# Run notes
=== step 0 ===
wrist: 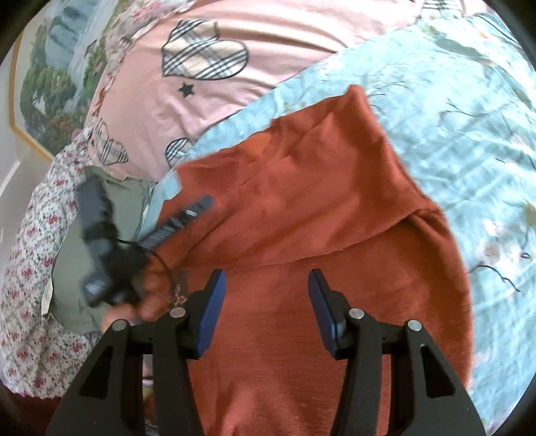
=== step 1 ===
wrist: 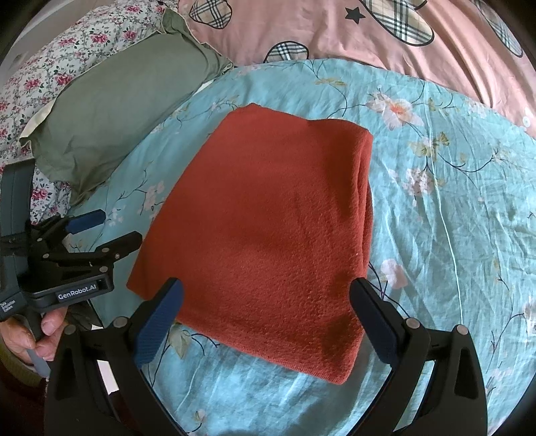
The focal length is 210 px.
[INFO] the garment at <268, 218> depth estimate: 19.0 centimeters
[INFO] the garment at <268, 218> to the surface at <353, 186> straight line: 8.5 centimeters
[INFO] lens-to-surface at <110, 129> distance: 34.8 centimeters
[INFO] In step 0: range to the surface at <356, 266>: 16.3 centimeters
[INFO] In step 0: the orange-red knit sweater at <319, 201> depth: 23.0 centimeters
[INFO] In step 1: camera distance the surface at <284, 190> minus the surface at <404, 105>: -7.2 centimeters
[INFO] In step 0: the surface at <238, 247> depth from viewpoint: 28.6 centimeters
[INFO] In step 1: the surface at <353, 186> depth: 17.7 centimeters
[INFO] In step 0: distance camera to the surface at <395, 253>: 14.0 centimeters
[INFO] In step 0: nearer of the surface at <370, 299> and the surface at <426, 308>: The surface at <426, 308>
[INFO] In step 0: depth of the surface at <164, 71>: 34.4 centimeters
